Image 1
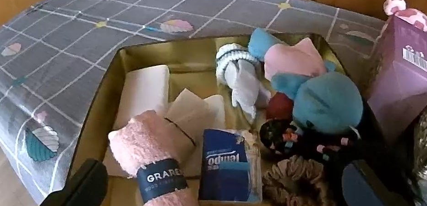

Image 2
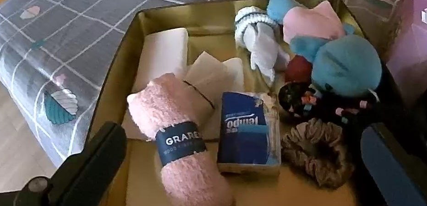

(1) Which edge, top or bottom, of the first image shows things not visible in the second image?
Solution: top
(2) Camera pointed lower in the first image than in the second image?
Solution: no
